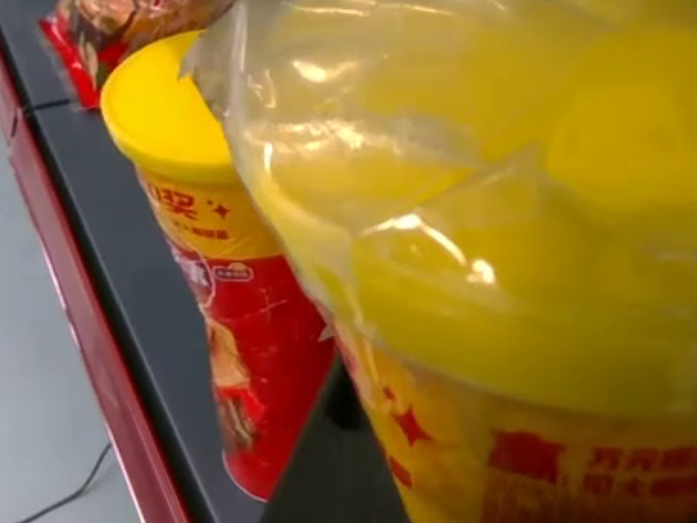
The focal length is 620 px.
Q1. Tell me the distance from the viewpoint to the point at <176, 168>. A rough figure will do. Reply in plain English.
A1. As far as I can tell, the point at <176, 168> is 194 millimetres from the camera.

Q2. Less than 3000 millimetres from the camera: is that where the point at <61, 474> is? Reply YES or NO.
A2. YES

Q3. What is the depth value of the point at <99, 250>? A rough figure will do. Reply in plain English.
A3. The point at <99, 250> is at a depth of 422 millimetres.

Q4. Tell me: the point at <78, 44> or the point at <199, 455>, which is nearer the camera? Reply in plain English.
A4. Between the point at <78, 44> and the point at <199, 455>, the one that comes first in depth is the point at <199, 455>.

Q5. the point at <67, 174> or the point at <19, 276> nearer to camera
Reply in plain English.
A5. Weighing the point at <67, 174> against the point at <19, 276> for camera distance, the nearer is the point at <67, 174>.

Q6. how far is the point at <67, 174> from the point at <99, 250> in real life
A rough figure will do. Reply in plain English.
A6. The segment joining the point at <99, 250> and the point at <67, 174> has a length of 85 millimetres.

